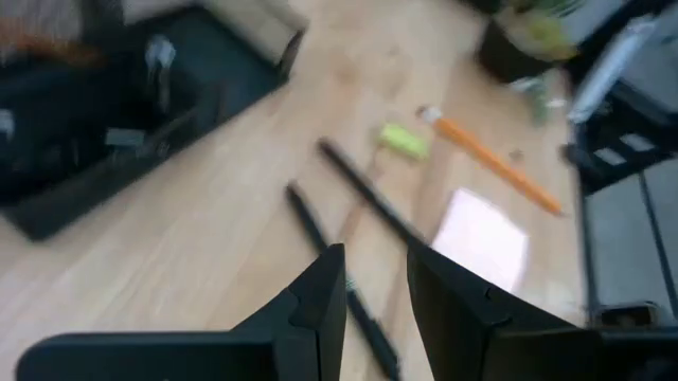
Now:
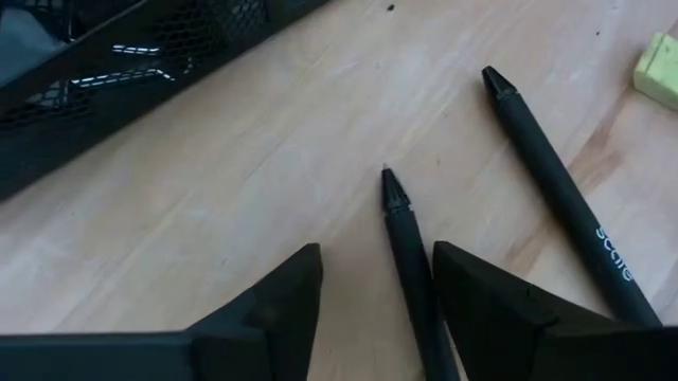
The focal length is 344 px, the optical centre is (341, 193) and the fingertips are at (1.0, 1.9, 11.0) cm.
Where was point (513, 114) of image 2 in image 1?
[338, 156]
